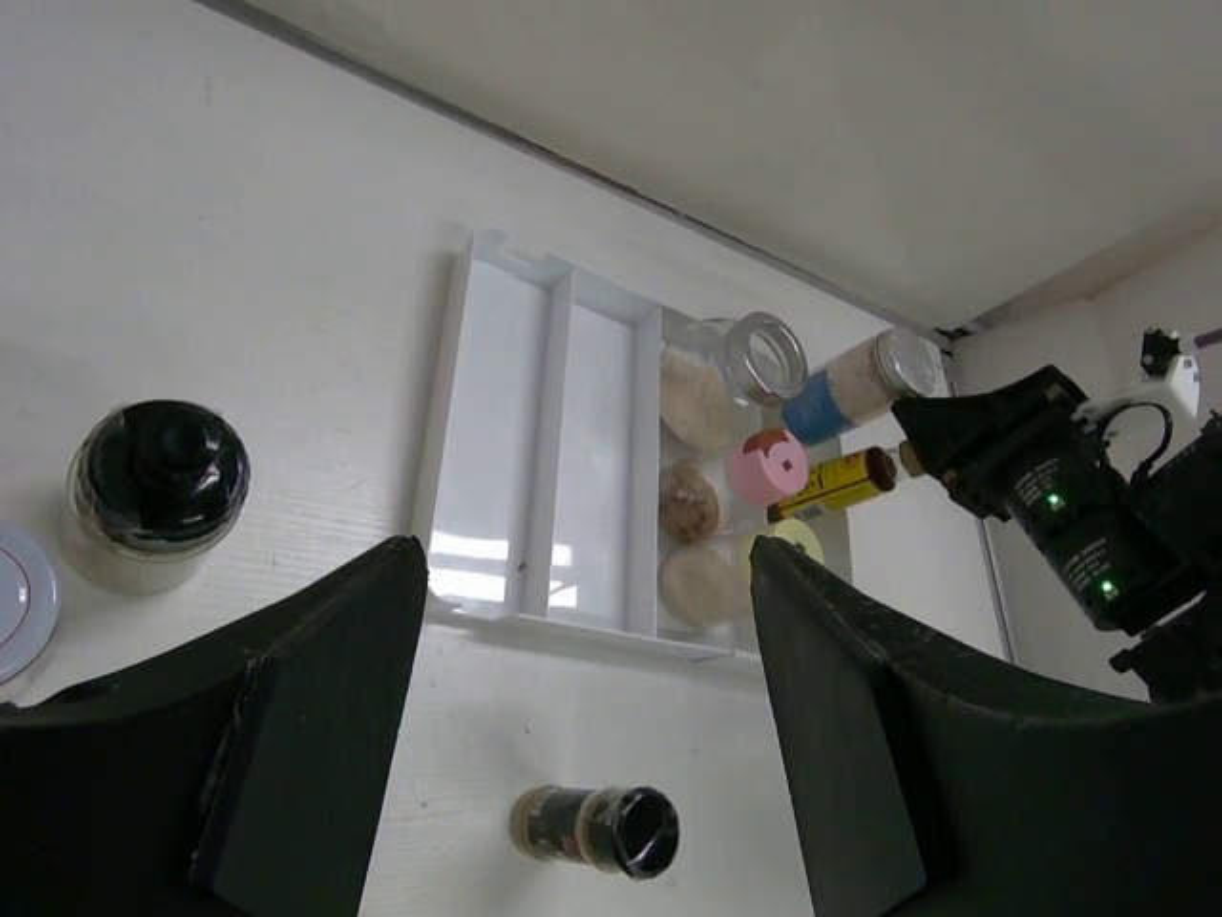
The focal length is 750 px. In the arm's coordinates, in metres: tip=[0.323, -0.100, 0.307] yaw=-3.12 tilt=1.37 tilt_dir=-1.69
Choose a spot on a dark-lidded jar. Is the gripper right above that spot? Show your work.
Dark-lidded jar: pixel (159, 476)
Going straight down, the gripper lands at: (265, 709)
Offset right in the picture: about -0.074 m
Offset up in the picture: about 0.065 m
Picture right, in the arm's axes = (cos(yaw), sin(yaw)) = (cos(-3.12), sin(-3.12)) = (-1.000, -0.022)
Picture up, in the arm's axes = (-sin(yaw), cos(yaw)) = (0.022, -1.000)
Move = offset right * picture right + offset up * picture up = -0.074 * (-1.000, -0.022) + 0.065 * (0.022, -1.000) = (0.075, -0.063) m
New position = tip + move = (0.323, -0.100) + (0.075, -0.063) = (0.398, -0.163) m
Length of the move = sqrt(0.075^2 + (-0.063)^2) = 0.098 m
Lined up (within 0.02 m)? 0.098 >= 0.02, so no
